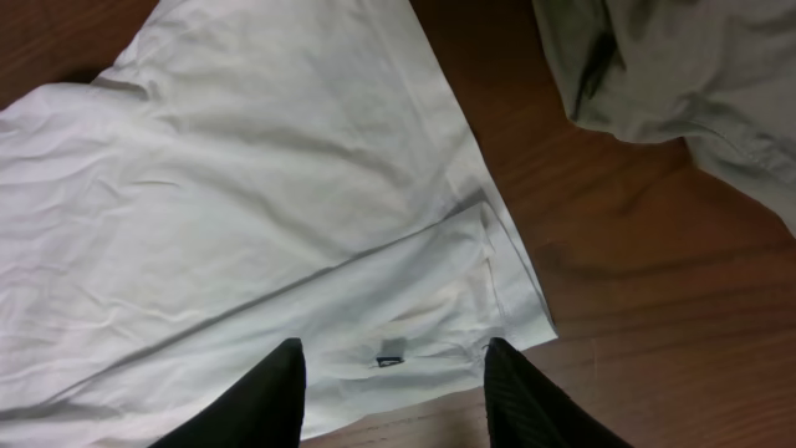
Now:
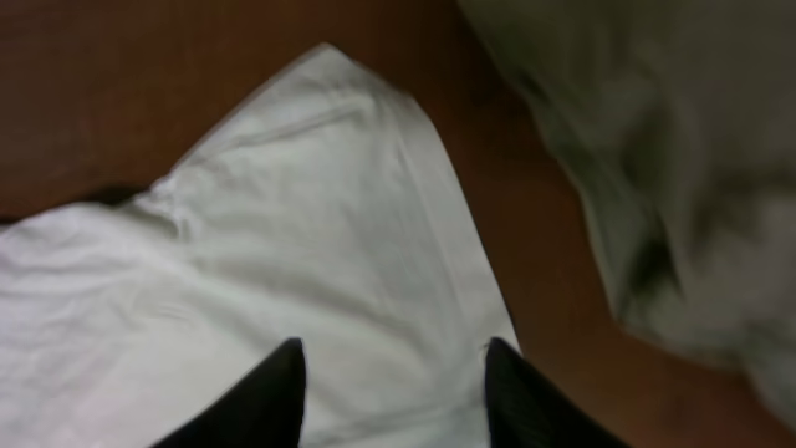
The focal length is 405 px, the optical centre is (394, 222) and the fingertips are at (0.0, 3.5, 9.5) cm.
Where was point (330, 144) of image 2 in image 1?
out of view
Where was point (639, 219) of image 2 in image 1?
[590, 16]
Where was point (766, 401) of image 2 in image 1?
[701, 162]
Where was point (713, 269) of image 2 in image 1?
[653, 43]
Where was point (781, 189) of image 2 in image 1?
out of view
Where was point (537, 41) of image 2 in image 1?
out of view
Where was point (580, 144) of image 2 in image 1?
out of view
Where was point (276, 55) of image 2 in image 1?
out of view
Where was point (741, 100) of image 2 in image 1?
out of view
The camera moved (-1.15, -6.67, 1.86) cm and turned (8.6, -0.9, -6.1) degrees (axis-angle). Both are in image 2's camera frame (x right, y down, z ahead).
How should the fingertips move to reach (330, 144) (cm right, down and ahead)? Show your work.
In image 1: out of view, so can't triangulate
Depth by eye ≈ 26.3 cm
Right of the camera = (x − centre x) × depth / focal length = (330 − 394) × 26.3 / 405 = -4.2 cm
Down from the camera = (y − centre y) × depth / focal length = (144 − 222) × 26.3 / 405 = -5.1 cm
From the fingertips = (right, down, depth) − fingertips = (-4.2, -5.1, 26.3) − (0.0, 3.5, 9.5) = (-4.2, -8.6, 16.8) cm
Between the fingers? no
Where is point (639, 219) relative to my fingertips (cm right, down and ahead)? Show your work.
In image 1: (590, 16)
Lens distortion: small
With the camera's turn undone = (590, 16) rotated by (-8.6, 0.9, 6.1) degrees = (603, 107)
Disparity in y = 107 − 219 = -112 px
Pixels from centre = 107 − 222 = -115 px
Depth = (focal length × move down − pixels from centre × move ahead) / disparity = (405 × (-6.67) − (-115) × 1.86) / (-112) = (-2701.35 − (-213.9)) / (-112) = -2487.45 / (-112) = 22.2 cm
Right of the camera ≈ 13.6 cm
Down from the camera ≈ -0.1 cm
From the fingertips = (right, down, depth) − fingertips = (13.6, -0.1, 22.2) − (0.0, 3.5, 9.5) = (13.6, -3.6, 12.7) cm
Between the fingers? no
